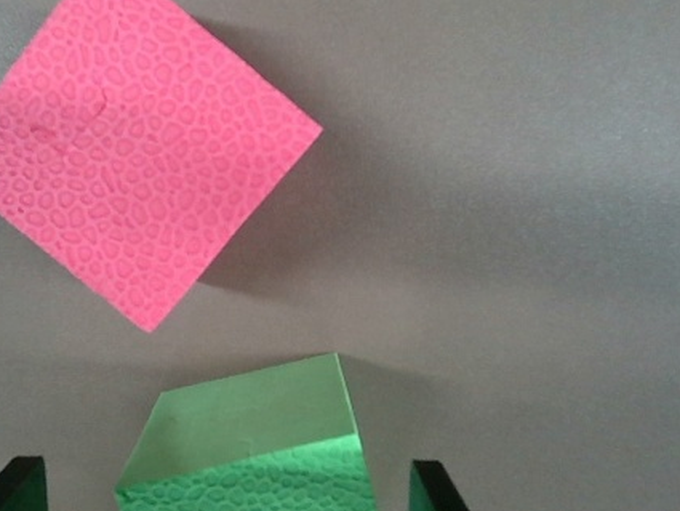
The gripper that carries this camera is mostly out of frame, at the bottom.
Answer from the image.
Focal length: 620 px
Quick one: lateral offset from the jaws to the green cube at <260, 510>? Roughly is fine.
=> Right by 9 mm
